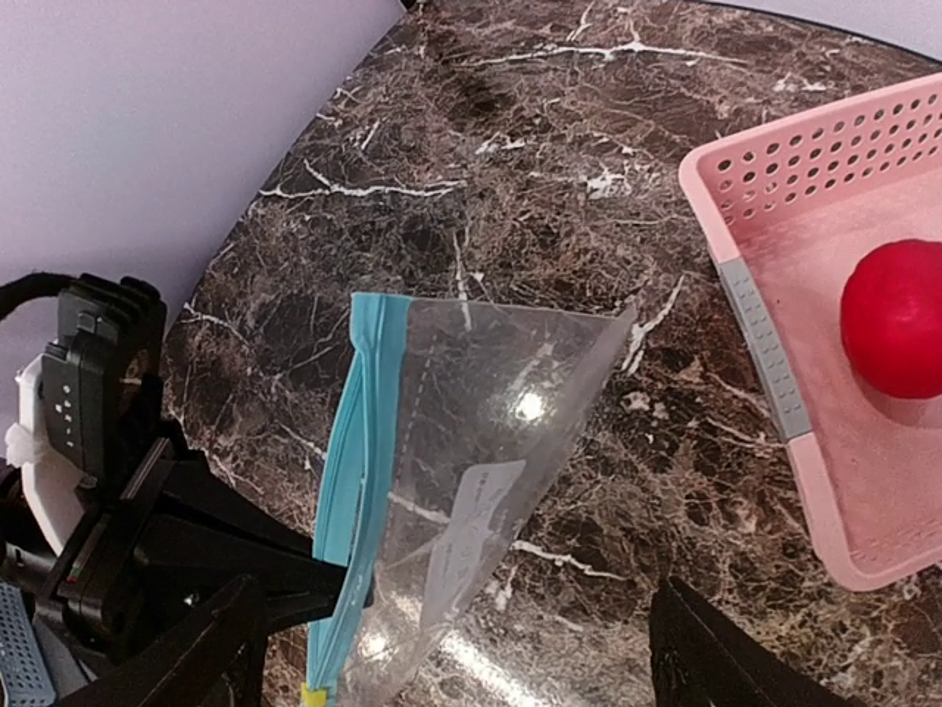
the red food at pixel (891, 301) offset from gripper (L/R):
right 188 millimeters
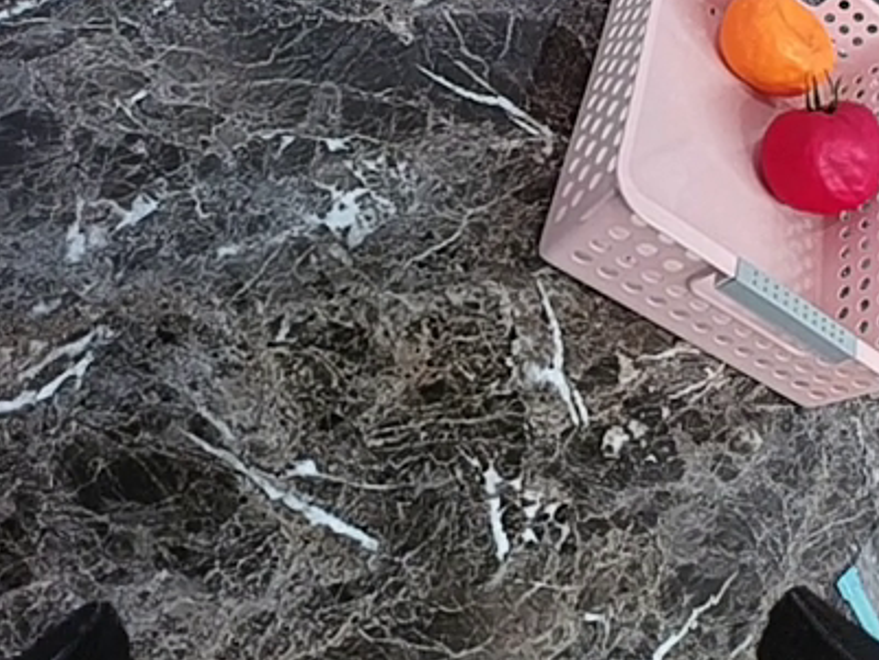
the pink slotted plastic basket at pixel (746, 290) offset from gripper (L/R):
right 124 millimeters
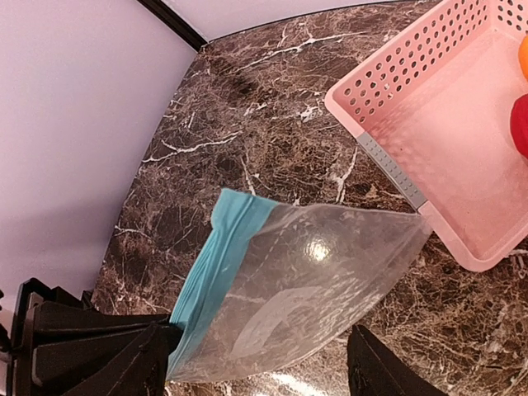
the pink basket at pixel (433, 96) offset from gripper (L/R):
right 203 millimeters
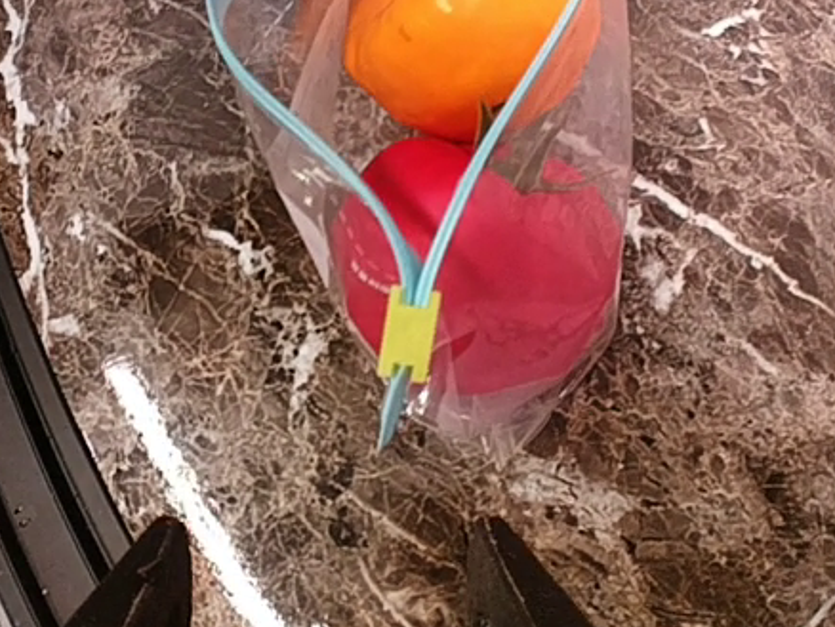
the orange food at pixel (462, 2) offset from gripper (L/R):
right 30 millimeters
